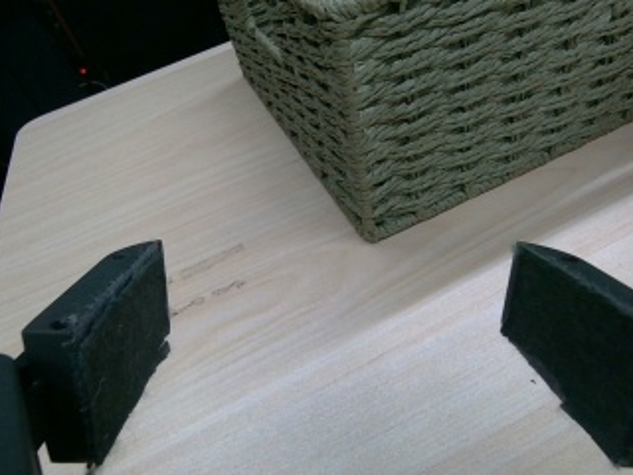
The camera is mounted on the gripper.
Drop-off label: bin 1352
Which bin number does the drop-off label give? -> The drop-off label gives bin 1352.
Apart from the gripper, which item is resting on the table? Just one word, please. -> Basket
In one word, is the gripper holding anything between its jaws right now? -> No
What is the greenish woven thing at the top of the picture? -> It looks like a woven basket.
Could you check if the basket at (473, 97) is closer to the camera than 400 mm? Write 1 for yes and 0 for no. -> 1
